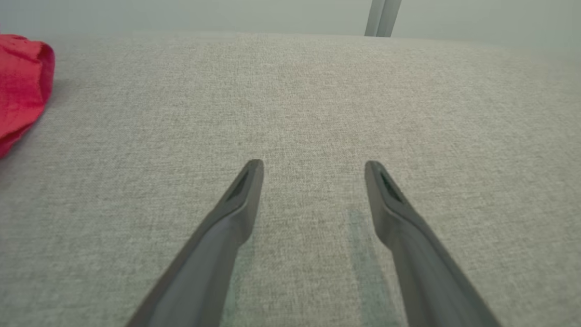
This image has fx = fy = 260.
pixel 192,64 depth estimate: 21.0 cm.
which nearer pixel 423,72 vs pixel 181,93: Pixel 181,93.
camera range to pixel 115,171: 12.9 cm.
